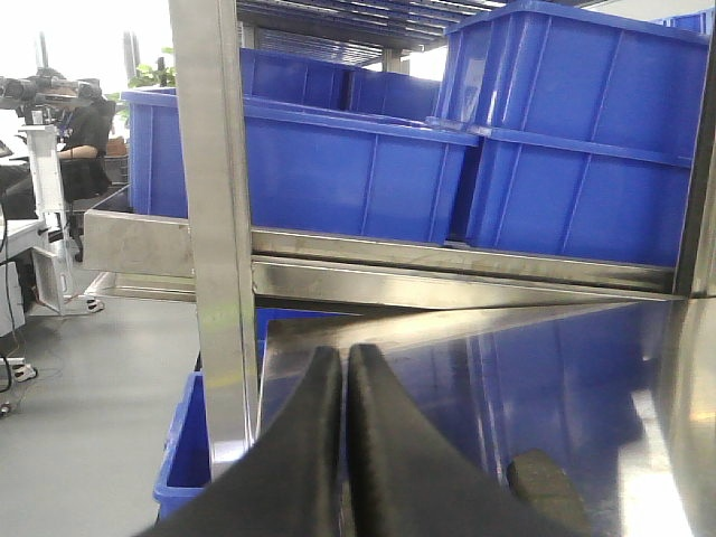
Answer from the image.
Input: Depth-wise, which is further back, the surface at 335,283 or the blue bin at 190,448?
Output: blue bin at 190,448
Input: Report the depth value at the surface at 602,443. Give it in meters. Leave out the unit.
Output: 0.418
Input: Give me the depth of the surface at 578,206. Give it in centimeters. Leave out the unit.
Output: 76.0
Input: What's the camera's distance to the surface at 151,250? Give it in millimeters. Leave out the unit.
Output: 662
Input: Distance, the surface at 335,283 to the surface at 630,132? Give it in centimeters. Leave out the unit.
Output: 44.5
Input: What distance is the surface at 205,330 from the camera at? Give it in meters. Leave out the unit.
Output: 0.632
